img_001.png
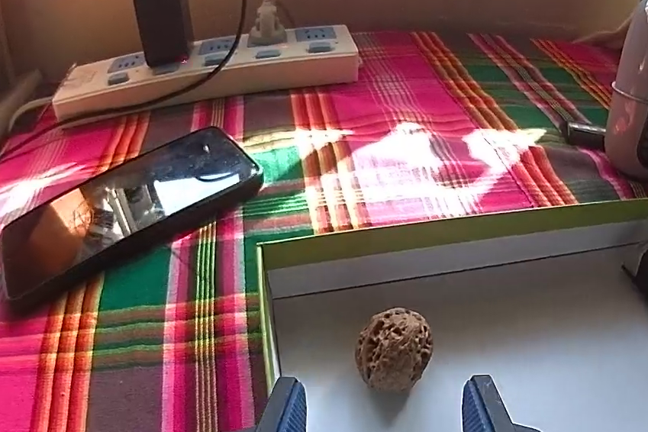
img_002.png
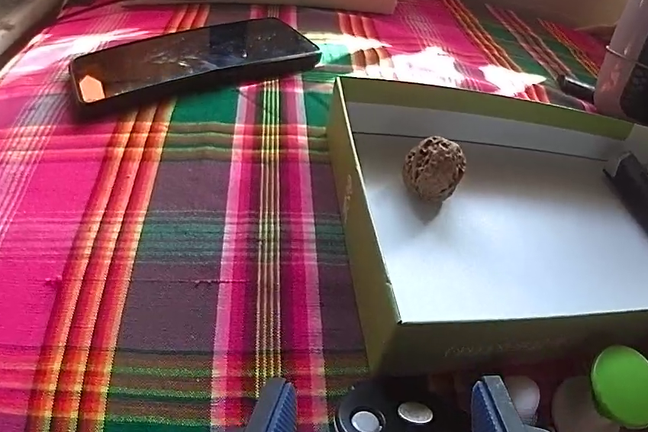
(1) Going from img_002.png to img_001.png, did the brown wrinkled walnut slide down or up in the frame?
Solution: down
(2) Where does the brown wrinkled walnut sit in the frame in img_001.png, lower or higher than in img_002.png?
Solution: lower
